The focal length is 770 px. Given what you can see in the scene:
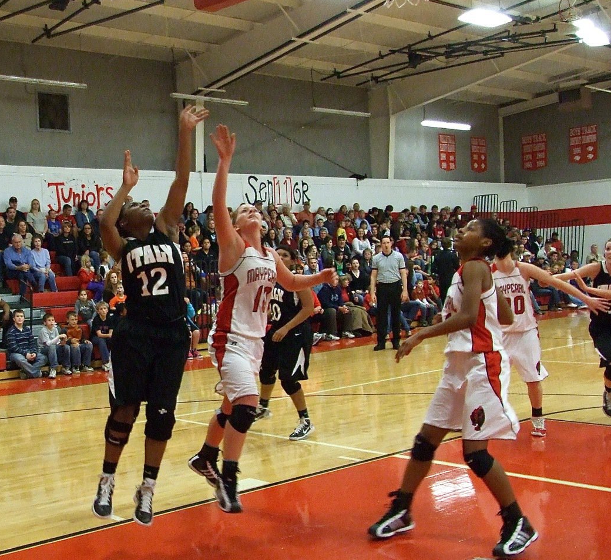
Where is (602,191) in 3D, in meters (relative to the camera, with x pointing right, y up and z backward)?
(10.93, 3.24, -28.43)

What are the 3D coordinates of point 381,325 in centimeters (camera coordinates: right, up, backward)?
(137, -82, -1386)

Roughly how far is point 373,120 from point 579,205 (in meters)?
8.95

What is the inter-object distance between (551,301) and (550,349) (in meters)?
8.94

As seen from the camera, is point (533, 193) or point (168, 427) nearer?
point (168, 427)

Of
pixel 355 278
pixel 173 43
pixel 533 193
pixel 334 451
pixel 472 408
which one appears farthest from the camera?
pixel 533 193

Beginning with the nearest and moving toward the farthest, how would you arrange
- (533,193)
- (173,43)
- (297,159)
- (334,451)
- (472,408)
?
1. (472,408)
2. (334,451)
3. (173,43)
4. (297,159)
5. (533,193)

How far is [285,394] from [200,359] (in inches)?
169

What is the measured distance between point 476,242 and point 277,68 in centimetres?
2048

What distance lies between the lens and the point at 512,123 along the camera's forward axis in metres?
31.1

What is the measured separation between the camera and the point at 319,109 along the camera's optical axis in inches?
923

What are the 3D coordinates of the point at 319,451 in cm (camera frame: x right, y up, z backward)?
(12, -142, -634)

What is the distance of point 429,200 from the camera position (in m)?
26.9

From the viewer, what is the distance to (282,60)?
23.0 metres

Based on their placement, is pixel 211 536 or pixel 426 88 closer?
pixel 211 536

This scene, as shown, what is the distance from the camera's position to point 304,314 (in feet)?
21.0

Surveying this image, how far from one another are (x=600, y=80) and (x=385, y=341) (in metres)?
18.3

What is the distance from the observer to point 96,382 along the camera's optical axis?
1128 cm

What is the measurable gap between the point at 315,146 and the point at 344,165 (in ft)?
4.24

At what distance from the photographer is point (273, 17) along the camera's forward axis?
19088 mm

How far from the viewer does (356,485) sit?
5248 millimetres

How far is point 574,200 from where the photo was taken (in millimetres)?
29263

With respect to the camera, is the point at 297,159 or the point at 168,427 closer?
the point at 168,427
